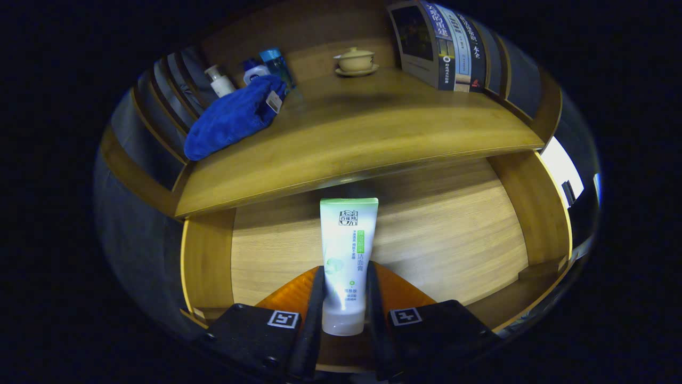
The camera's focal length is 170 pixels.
Operator: Tell me which of pixel column 321, row 285 and the bench @ column 373, row 128 is more distant from the lens. Reply in plain English.
Robot: Ranking pixel column 321, row 285 and the bench @ column 373, row 128 by depth, the farther comes out as the bench @ column 373, row 128.
Operator: Quick one: depth of pixel column 275, row 117? Reply in plain English.
Robot: Relative to the camera, pixel column 275, row 117 sits at a depth of 228 millimeters.
Operator: Tell me which of the drawer @ column 453, row 234 and the tube @ column 349, row 250 is more distant from the lens. Reply in plain English.
Robot: As for the drawer @ column 453, row 234 and the tube @ column 349, row 250, the farther away is the drawer.
Operator: What is the distance between the camera and the saucer @ column 357, row 73? Reply in plain English.
Robot: The saucer @ column 357, row 73 is at a depth of 255 millimeters.
Operator: In this image, is the blue cloth @ column 231, row 117 over 90 millimeters away from the camera? Reply YES or NO.
Robot: YES.
Operator: Give me the range from the camera to pixel column 222, row 180. Reply in plain English.
Robot: The z-distance from the camera to pixel column 222, row 180 is 176 millimeters.
Operator: Estimate the camera's range to pixel column 314, row 158. Reply in plain English.
Robot: The distance between the lens and pixel column 314, row 158 is 157 millimeters.
Operator: Looking at this photo, what's the depth of pixel column 295, row 110? Reply in plain English.
Robot: Pixel column 295, row 110 is at a depth of 225 millimeters.
